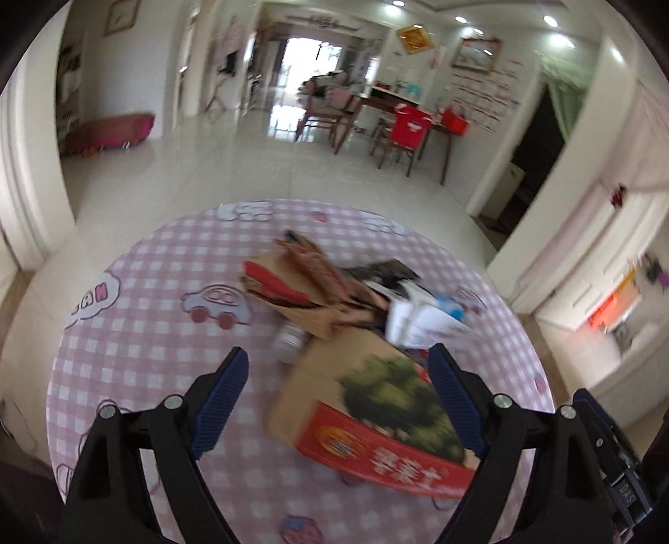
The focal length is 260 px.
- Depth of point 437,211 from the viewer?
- 2.25 m.
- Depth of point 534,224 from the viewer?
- 1.33 m.
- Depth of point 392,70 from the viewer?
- 3.05 m.
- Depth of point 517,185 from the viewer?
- 2.31 m.
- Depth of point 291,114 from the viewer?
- 3.52 m.
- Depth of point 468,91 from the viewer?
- 2.25 m.
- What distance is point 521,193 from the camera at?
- 2.40 m.
